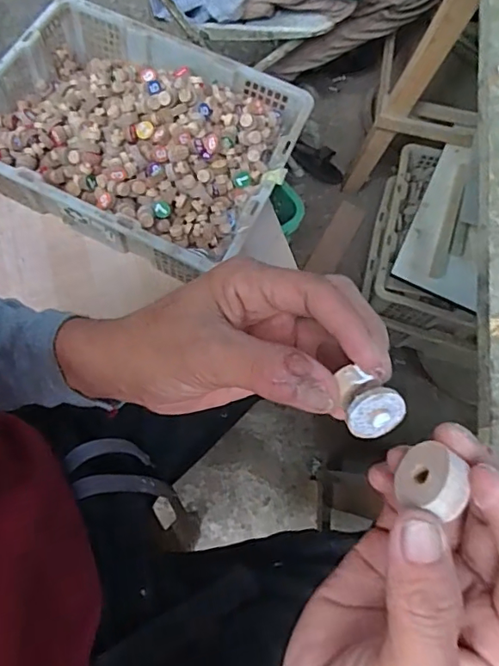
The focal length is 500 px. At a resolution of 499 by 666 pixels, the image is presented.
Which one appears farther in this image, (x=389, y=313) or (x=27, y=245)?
(x=389, y=313)

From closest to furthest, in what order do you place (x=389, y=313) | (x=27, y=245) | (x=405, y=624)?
(x=405, y=624) < (x=27, y=245) < (x=389, y=313)

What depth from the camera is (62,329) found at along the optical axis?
10.89 inches

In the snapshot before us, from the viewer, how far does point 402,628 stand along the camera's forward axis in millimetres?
192

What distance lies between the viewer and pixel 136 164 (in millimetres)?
689

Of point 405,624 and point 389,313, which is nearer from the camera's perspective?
point 405,624

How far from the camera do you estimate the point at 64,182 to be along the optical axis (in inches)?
28.51

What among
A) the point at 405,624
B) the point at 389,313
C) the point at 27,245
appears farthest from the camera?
the point at 389,313

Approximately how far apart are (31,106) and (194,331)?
75.3 cm

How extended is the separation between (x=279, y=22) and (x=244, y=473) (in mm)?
886

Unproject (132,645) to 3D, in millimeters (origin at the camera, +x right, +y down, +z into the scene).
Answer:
(-95, 229, 415)

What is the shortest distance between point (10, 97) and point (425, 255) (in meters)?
0.775

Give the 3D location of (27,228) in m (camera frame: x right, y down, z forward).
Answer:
(-0.390, -0.188, 0.812)

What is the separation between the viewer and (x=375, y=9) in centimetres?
88.0

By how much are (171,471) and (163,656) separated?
19.9cm

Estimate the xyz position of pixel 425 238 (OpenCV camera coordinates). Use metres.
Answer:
(0.306, -0.185, 0.937)

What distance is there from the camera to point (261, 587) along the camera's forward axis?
0.426 meters

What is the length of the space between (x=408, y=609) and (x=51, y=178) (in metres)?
0.720

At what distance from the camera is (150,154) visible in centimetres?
70.8

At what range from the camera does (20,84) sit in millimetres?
762

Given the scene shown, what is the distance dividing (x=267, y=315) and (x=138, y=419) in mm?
316

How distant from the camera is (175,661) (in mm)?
411
